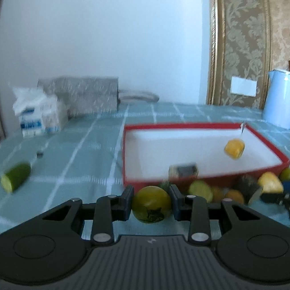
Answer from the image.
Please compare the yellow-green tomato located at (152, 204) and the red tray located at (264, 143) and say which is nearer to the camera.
the yellow-green tomato
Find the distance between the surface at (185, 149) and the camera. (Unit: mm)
about 340 millimetres
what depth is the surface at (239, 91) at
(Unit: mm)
about 748 millimetres
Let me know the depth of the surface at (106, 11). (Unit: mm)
about 617 millimetres
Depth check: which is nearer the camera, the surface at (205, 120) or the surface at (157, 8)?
the surface at (205, 120)
